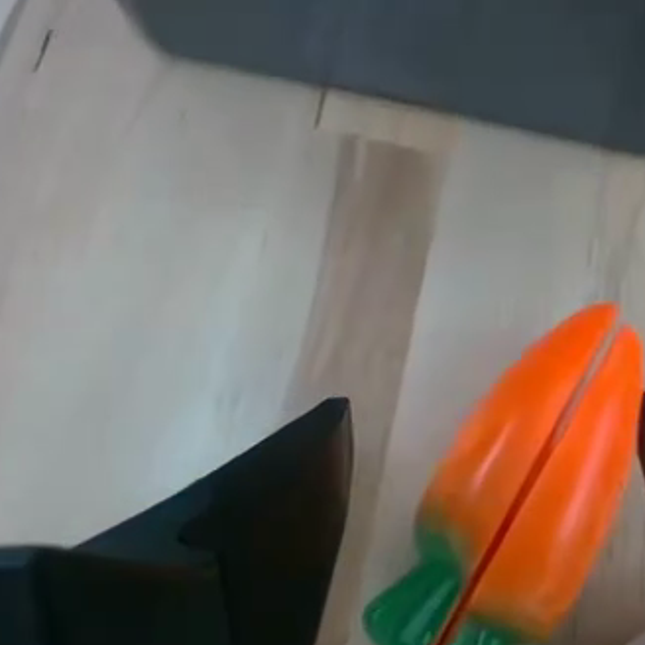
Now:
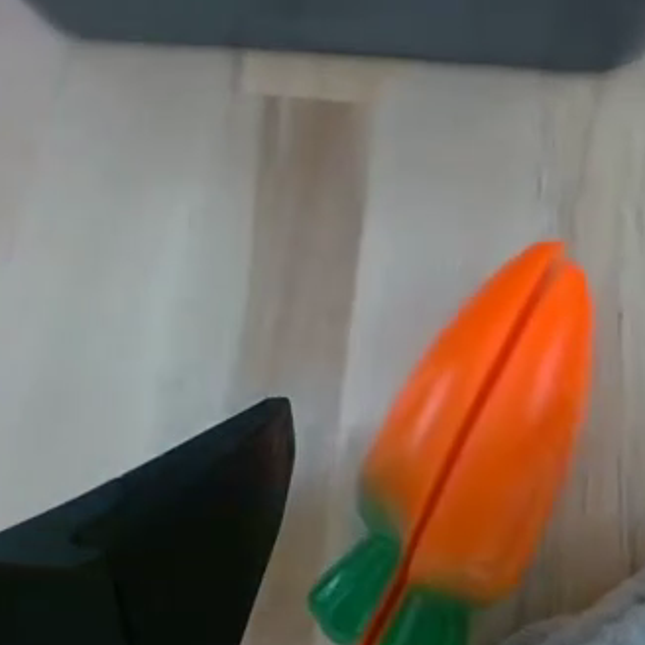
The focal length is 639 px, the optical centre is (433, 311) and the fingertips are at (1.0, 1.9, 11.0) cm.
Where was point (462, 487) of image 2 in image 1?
[526, 524]
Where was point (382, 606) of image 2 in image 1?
[442, 631]
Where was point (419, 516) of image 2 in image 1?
[487, 548]
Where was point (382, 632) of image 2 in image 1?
out of view
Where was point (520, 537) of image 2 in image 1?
[574, 578]
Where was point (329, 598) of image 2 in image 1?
[384, 619]
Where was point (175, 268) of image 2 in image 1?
[241, 287]
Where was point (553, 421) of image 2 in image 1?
[609, 472]
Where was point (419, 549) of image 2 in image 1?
[483, 580]
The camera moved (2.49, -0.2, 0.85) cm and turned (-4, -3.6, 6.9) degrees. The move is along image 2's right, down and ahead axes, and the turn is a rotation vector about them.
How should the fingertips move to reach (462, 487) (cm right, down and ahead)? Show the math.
Match in image 1: (526, 524)
Lens distortion: small
Corrected for the turn = (526, 524) rotated by (4, 3.6, -6.9) degrees = (587, 463)
Disparity in x = 587 - 462 = 125 px
Pixels from centre = 587 - 433 = 154 px
Depth = (focal length * move right - pixels from centre * move ahead) / disparity = (639 * 2.49 - 154 * 0.85) / 125 = (1591.11 - 130.9) / 125 = 1460.21 / 125 = 11.7 cm
Right of the camera = (x - centre x) * depth / focal length = (462 - 433) * 11.7 / 639 = 0.5 cm
Down from the camera = (y - centre y) * depth / focal length = (487 - 311) * 11.7 / 639 = 3.2 cm
Offset = (right, down, depth) - fingertips = (0.5, 3.2, 11.7) - (1.0, 1.9, 11.0) = (-0.5, 1.3, 0.7) cm
Between the fingers? maybe
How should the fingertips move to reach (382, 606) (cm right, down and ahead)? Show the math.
Match in image 1: (442, 631)
Lens distortion: small
Corrected for the turn = (442, 631) rotated by (4, 3.6, -6.9) degrees = (516, 573)
Disparity in x = 516 - 382 = 134 px
Pixels from centre = 516 - 433 = 83 px
Depth = (focal length * move right - pixels from centre * move ahead) / disparity = (639 * 2.49 - 83 * 0.85) / 134 = (1591.11 - 70.55) / 134 = 1520.56 / 134 = 11.3 cm
Right of the camera = (x - centre x) * depth / focal length = (382 - 433) * 11.3 / 639 = -0.9 cm
Down from the camera = (y - centre y) * depth / focal length = (606 - 311) * 11.3 / 639 = 5.2 cm
Offset = (right, down, depth) - fingertips = (-0.9, 5.2, 11.3) - (1.0, 1.9, 11.0) = (-1.9, 3.3, 0.3) cm
Between the fingers? no
